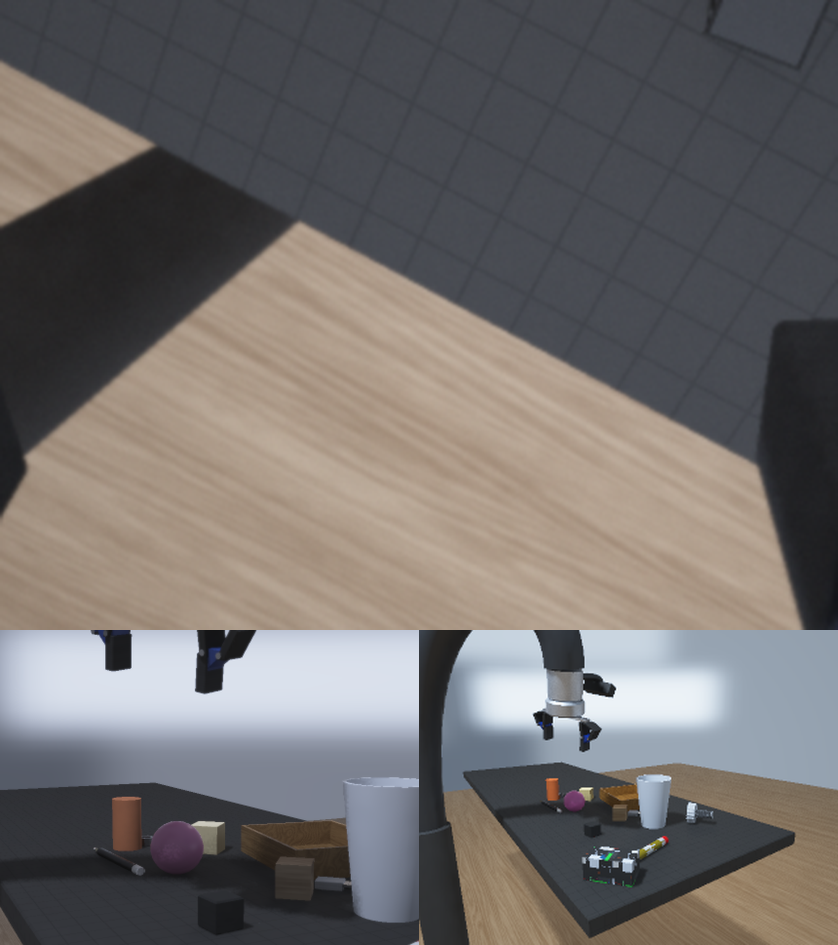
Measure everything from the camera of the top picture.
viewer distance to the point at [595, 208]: 31 centimetres.
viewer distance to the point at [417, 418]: 136 centimetres.
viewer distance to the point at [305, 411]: 141 centimetres.
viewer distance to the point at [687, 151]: 30 centimetres.
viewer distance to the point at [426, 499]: 141 centimetres.
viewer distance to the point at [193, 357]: 142 centimetres.
